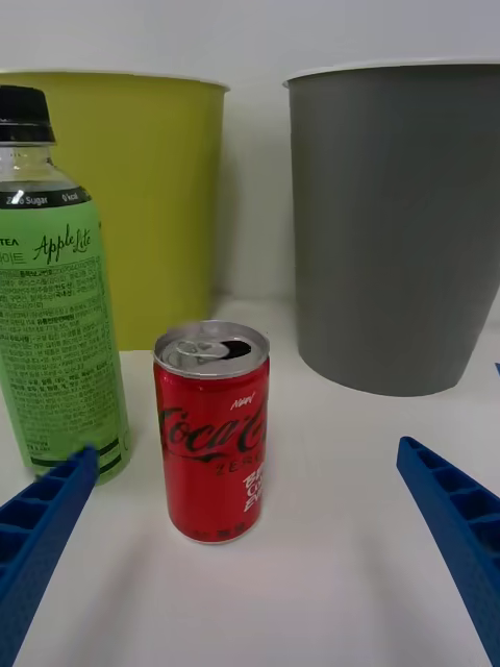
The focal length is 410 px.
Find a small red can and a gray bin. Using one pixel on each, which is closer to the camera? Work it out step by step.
Small red can: at (214, 434), depth ≈ 17.5 cm
Gray bin: at (401, 218), depth ≈ 27.0 cm
Compare the depths: 17.5 < 27.0
Closer to the camera: small red can
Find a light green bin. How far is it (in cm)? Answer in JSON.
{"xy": [145, 177], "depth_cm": 32.8}
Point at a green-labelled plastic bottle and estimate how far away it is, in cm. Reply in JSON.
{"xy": [60, 287], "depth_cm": 18.7}
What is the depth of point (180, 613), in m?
0.181
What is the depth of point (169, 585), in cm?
19.2
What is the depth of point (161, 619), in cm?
17.8
